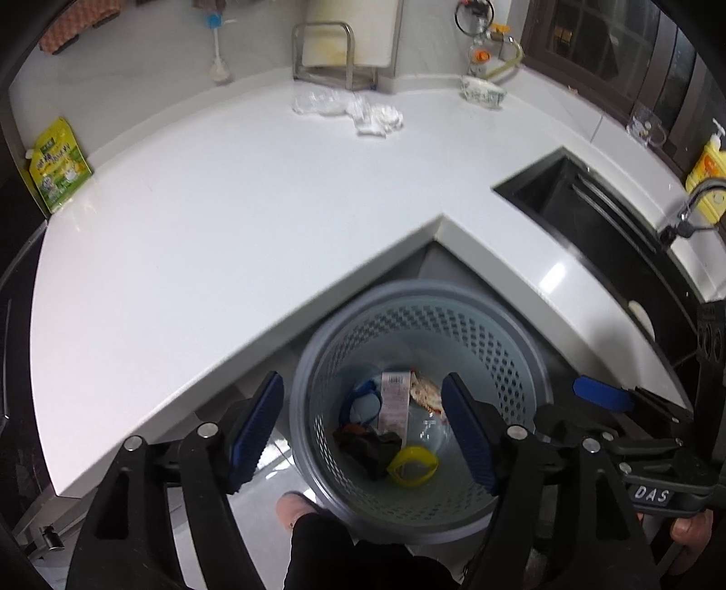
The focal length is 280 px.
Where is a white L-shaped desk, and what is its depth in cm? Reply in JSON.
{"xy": [227, 218], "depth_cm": 23.6}
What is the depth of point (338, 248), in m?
0.22
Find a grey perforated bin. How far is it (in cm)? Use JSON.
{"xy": [422, 300], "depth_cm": 30.0}
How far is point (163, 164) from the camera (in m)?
0.30
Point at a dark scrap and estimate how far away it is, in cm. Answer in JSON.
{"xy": [370, 447], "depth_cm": 33.4}
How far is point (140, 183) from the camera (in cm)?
27.7
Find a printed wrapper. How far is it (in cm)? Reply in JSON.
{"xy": [394, 400], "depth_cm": 45.6}
